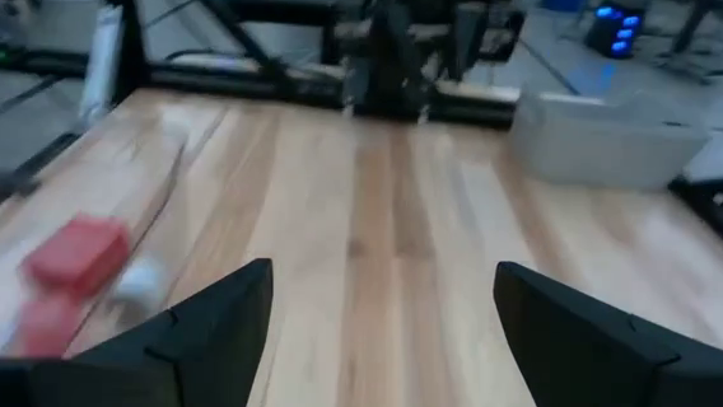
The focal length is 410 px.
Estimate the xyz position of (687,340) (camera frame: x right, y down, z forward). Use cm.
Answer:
(5.2, 2.2, 6.7)

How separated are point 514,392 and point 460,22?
11.89 inches

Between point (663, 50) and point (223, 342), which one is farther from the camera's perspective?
point (663, 50)

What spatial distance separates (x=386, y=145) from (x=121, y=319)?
1.191ft

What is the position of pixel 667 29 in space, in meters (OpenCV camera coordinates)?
(3.328, -1.891, 4.599)

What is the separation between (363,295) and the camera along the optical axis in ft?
1.084

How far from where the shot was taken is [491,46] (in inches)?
15.70

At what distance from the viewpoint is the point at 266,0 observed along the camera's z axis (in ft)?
2.869

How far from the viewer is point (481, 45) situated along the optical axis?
392 millimetres

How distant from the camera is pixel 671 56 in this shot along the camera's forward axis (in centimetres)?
450.2

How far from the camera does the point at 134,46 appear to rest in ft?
1.819

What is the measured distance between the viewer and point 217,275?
328 mm

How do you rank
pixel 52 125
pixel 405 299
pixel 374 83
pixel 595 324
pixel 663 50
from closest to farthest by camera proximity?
pixel 595 324, pixel 405 299, pixel 52 125, pixel 374 83, pixel 663 50

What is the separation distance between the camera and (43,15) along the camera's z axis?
11.380ft

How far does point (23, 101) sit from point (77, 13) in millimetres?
4104

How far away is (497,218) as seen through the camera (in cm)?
43.9

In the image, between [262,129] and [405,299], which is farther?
[262,129]

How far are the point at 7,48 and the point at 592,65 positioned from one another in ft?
15.538

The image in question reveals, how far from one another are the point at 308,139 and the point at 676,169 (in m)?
0.448

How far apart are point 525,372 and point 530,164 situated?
471 mm

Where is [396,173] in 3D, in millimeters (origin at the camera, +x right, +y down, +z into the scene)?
(40, -35, 485)

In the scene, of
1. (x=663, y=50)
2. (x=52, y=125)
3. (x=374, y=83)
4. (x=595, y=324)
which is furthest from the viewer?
(x=663, y=50)

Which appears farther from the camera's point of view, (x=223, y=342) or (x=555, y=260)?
(x=555, y=260)
